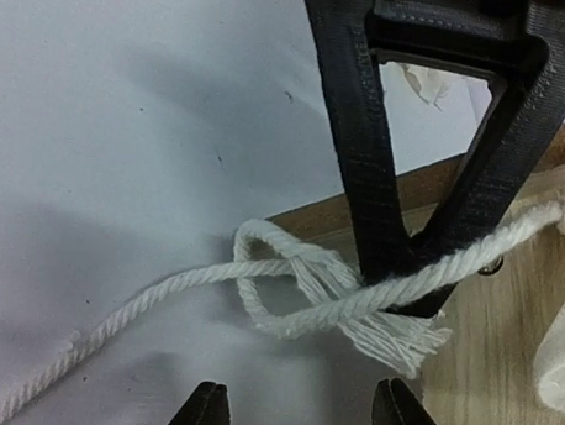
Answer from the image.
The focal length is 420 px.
farther target (point [269, 71], point [127, 58])	point [269, 71]
relative depth point [295, 423] wrt point [558, 10]	114 millimetres
nearest pick (point [358, 395], point [338, 141])	point [338, 141]
point [273, 110] → point [295, 423] length	155 millimetres
point [273, 110] camera depth	220 millimetres
point [358, 395] → point [127, 58] length	199 millimetres
